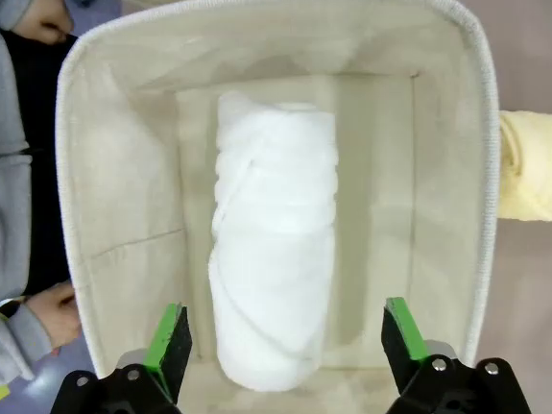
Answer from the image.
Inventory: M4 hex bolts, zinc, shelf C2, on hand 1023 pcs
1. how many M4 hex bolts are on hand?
1023 pcs
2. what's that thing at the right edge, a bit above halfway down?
A rolled-up yellow cloth, probably a towel.
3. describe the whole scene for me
A cream fabric bin seen from above holds a rolled-up white towel. Two black gripper fingers with green pads reach in from the bottom edge. A yellow roll sits outside the bin on the right, and part of a person in grey sleeves shows on the left.
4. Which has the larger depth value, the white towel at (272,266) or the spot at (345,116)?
The spot at (345,116)
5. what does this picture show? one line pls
A gripper over a cream fabric bin with a rolled white towel inside.
